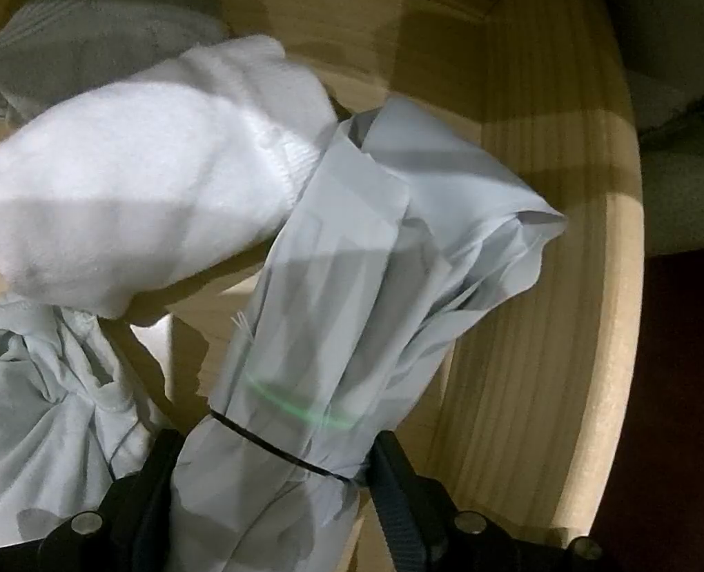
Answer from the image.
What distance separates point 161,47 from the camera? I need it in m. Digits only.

0.110

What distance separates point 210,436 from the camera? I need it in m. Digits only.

0.088

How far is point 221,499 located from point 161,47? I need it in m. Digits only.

0.131

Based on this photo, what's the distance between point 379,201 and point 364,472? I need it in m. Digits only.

0.066

